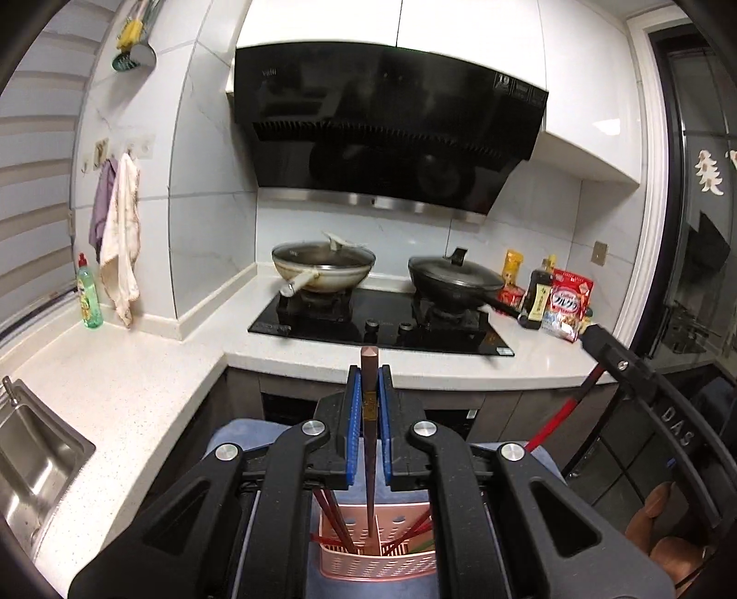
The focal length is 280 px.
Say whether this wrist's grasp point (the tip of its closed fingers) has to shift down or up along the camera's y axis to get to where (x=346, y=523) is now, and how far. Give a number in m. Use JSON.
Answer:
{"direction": "down", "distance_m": 0.224}

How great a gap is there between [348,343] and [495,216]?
2.705 feet

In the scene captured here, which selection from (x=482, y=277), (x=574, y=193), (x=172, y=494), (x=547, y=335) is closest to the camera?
(x=172, y=494)

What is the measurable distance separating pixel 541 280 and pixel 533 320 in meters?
0.15

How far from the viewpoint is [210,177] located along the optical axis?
2.125 feet

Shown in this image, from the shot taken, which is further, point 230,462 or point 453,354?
point 453,354

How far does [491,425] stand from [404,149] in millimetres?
897

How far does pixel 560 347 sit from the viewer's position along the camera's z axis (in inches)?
32.44

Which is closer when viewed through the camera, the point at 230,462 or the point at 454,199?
the point at 230,462

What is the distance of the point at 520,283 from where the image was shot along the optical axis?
3.863ft

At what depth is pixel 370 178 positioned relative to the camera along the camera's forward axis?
926 mm

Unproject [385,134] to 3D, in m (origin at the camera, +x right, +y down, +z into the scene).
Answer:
(0.049, -0.507, 0.766)

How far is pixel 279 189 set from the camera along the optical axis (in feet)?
3.20

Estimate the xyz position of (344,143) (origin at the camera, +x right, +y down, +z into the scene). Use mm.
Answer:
(-81, -502, 815)

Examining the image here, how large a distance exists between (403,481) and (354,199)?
1.02 meters

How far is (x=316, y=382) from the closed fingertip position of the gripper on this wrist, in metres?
0.55

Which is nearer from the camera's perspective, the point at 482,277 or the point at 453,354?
the point at 453,354

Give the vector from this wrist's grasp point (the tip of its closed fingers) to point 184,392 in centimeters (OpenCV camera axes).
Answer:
(-36.2, 14.8, 32.0)

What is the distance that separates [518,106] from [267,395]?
1046 mm

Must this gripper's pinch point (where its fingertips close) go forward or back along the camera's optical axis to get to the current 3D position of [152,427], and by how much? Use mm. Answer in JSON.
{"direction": "forward", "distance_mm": 215}

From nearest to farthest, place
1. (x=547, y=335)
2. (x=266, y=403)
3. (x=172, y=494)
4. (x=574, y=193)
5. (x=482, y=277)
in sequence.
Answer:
(x=172, y=494) → (x=266, y=403) → (x=482, y=277) → (x=547, y=335) → (x=574, y=193)

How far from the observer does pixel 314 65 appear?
1.784 ft

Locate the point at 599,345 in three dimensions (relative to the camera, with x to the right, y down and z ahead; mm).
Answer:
(136, 27, 126)

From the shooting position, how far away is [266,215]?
3.500 ft

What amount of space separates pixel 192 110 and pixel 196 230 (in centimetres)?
32.0

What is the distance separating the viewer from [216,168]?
66.4 centimetres

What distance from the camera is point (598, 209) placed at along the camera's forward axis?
0.91m
